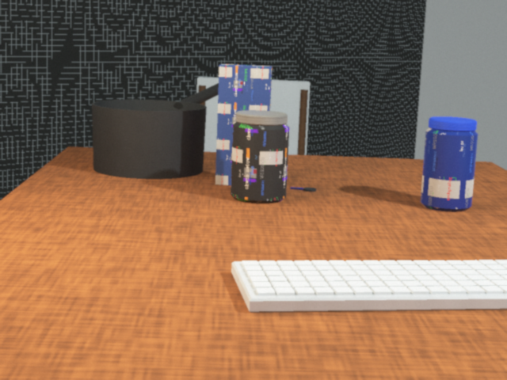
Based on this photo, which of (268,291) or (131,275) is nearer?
(268,291)

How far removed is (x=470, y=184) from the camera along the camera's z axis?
1.308 m

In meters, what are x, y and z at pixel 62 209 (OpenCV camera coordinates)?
(-0.265, 0.027, 1.221)

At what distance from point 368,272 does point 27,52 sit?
3.625 m

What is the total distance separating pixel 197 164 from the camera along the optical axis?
1.528m

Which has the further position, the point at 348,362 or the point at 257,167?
the point at 257,167

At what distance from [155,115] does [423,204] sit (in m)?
0.460

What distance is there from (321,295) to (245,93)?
0.639 metres

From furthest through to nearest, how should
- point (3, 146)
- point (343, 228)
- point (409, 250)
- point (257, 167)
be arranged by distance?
point (3, 146) > point (257, 167) > point (343, 228) > point (409, 250)

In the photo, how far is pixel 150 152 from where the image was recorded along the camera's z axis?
4.805 ft

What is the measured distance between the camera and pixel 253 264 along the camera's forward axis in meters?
0.920

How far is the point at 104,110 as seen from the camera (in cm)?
147.4

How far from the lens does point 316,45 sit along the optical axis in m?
5.654

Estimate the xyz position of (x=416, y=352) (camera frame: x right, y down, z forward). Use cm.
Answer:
(13.7, 13.7, 73.7)

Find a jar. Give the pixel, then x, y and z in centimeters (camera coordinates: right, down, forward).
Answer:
(449,164), at (28.8, -3.8, 129.1)

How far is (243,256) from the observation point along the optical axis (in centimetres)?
101.4

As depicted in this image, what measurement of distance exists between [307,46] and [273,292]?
192.42 inches

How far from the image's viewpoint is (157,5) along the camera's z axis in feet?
15.522
